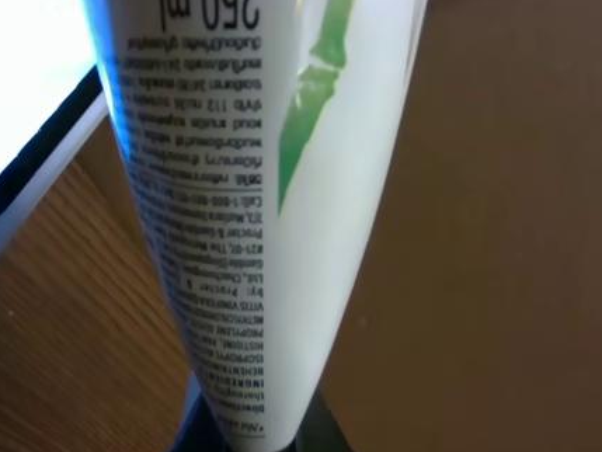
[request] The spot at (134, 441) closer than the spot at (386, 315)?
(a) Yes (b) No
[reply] (a)
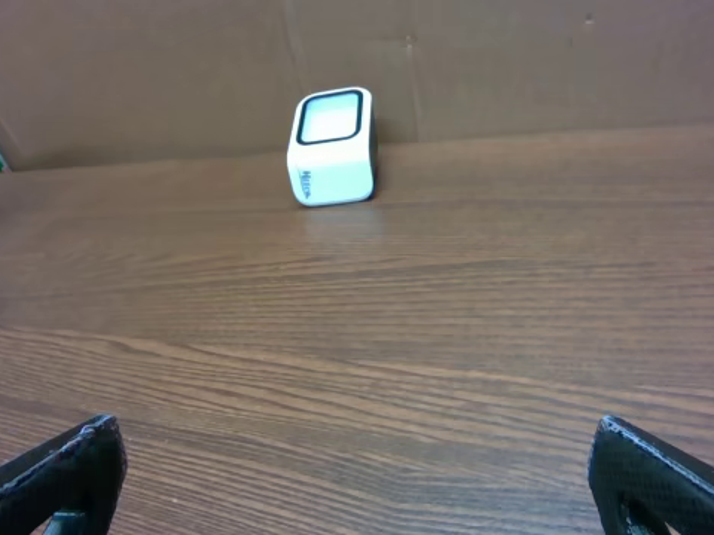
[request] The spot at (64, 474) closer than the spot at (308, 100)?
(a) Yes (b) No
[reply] (a)
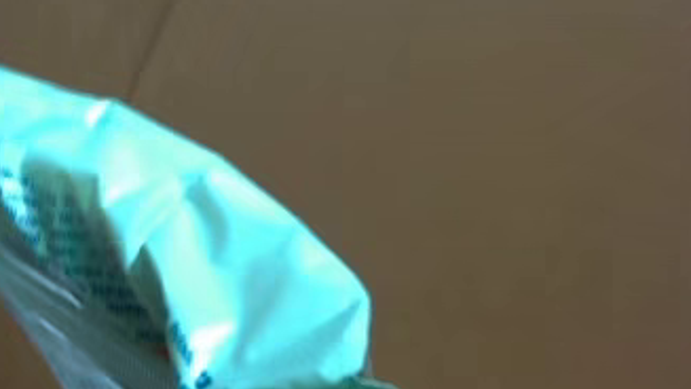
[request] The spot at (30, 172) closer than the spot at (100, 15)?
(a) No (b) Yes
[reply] (b)
